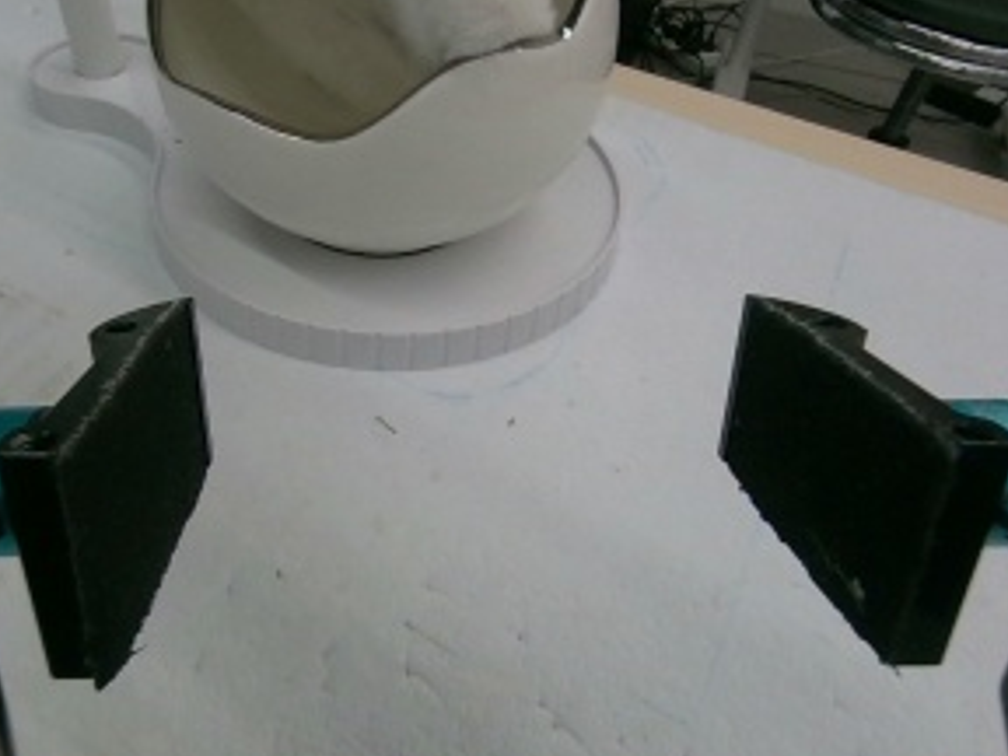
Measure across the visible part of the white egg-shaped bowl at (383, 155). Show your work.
Physical size ≈ 11.8 cm
Opposite edges: (166, 112), (596, 112)
Apparent size = 596 - 166 = 430 px
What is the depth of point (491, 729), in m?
0.161
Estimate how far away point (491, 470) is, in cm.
20.5
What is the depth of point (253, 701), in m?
0.163
